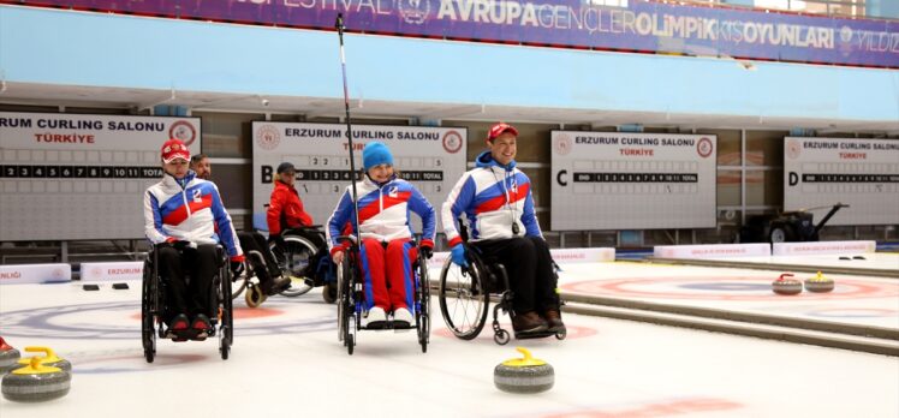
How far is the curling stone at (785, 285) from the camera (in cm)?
770.3
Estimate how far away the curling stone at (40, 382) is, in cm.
375.0
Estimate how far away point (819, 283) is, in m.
7.824
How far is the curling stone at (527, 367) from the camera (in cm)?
387.9
